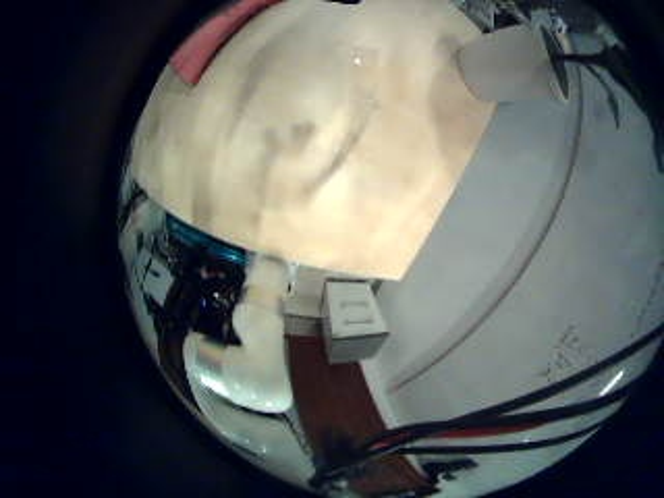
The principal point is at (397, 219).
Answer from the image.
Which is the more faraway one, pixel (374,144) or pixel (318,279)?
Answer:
pixel (318,279)
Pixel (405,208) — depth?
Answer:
roughly 35 cm
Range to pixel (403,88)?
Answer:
roughly 24 cm
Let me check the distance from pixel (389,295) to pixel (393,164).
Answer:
roughly 112 cm
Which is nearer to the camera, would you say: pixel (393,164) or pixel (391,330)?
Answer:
pixel (393,164)
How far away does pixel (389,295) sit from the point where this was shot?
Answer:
roughly 116 cm
